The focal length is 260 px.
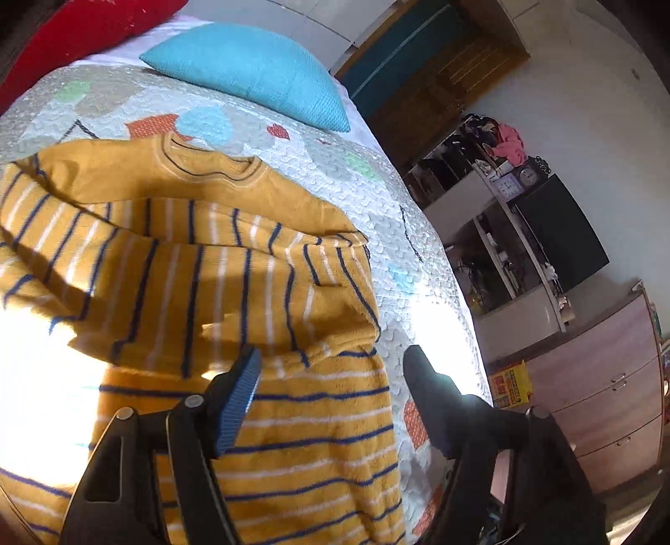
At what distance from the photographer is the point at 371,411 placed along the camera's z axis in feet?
0.73

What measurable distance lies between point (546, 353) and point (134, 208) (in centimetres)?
166.4

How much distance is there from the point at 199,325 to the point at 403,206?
1.436 feet

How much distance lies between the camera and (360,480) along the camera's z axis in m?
0.17

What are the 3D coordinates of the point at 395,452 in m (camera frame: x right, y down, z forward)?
(0.064, 0.174, 0.214)

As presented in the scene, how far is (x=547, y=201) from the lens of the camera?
1.28m

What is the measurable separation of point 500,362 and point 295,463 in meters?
1.53

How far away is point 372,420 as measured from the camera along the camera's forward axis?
216 mm

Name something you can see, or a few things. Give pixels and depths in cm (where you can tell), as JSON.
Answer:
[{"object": "turquoise pillow", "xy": [251, 71], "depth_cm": 31.2}, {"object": "dark screen", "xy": [561, 234]}, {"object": "red blanket", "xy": [63, 33]}, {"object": "patchwork quilt", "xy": [389, 196], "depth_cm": 47.2}]

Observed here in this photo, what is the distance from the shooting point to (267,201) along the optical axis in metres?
0.27

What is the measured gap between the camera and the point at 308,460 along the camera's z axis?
16.4 centimetres

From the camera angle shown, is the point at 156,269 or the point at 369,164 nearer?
the point at 156,269

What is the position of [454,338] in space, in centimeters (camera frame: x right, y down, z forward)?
(20.7, 9.9, 39.7)

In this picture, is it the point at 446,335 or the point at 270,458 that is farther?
the point at 446,335

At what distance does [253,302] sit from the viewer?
0.19 metres

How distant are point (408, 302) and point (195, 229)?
0.29m

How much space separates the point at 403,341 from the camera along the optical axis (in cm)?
31.6

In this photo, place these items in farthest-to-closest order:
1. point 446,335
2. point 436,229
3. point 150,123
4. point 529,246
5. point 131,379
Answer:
1. point 436,229
2. point 529,246
3. point 446,335
4. point 150,123
5. point 131,379
